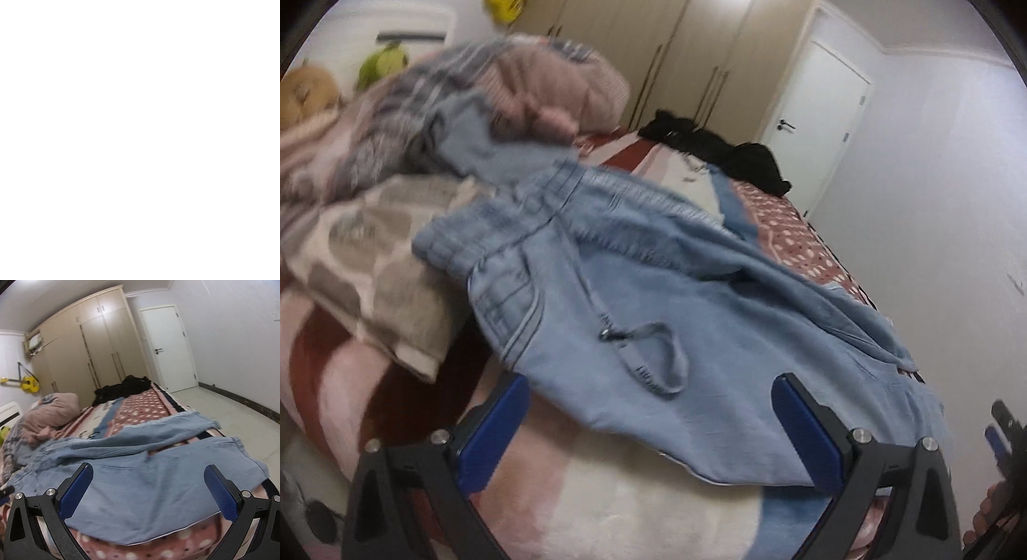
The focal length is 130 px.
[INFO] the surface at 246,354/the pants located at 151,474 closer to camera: the pants located at 151,474
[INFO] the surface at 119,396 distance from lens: 1238 mm
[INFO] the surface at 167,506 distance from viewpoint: 173 mm
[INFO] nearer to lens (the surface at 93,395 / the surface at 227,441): the surface at 227,441
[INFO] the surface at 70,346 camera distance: 1854 mm
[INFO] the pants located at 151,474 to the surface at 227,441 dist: 181 mm
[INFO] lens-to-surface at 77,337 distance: 1808 mm
